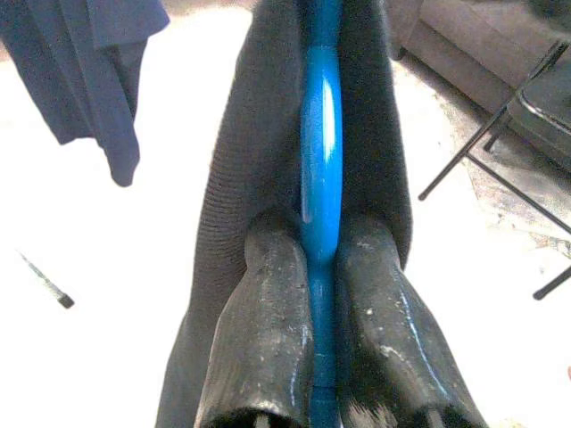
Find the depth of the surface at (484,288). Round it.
97 cm
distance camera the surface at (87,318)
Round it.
77 cm
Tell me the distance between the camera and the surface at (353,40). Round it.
9 cm
